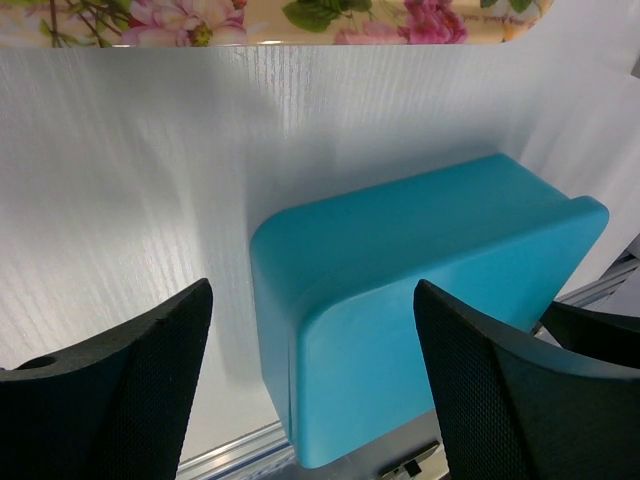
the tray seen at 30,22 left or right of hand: left
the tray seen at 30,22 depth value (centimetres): 9.7
